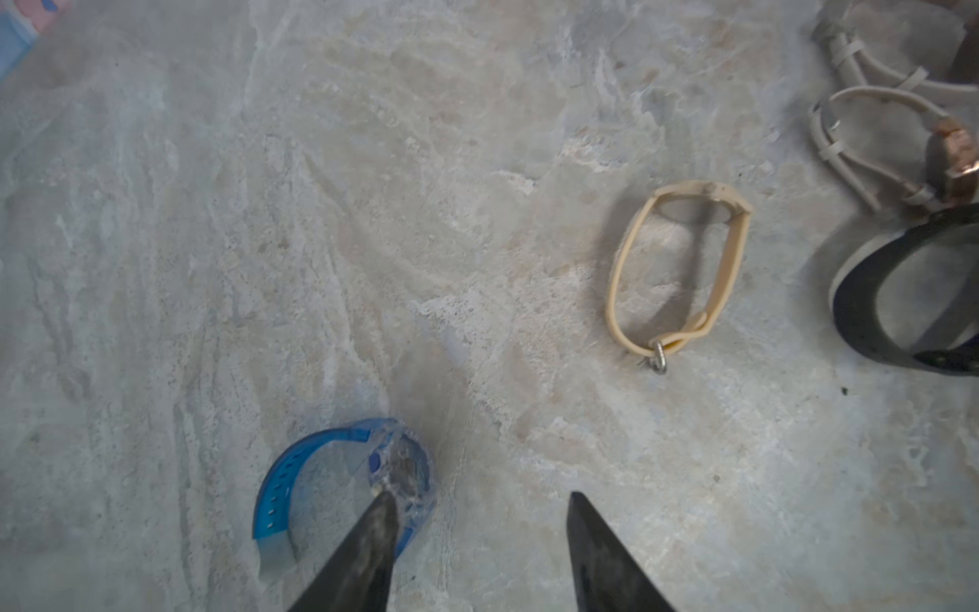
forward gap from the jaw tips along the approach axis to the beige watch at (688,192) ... 8.6 centimetres
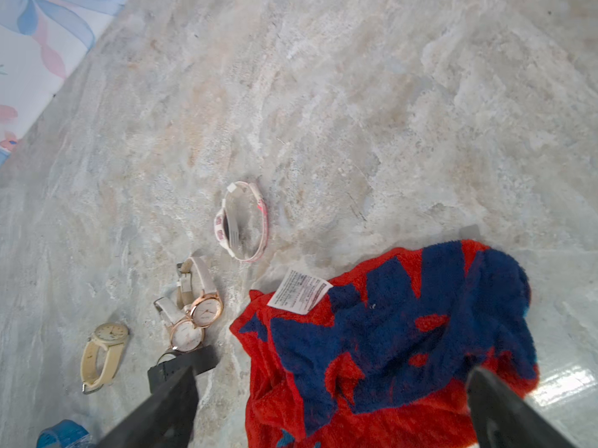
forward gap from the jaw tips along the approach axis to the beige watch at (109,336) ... 16.2 centimetres
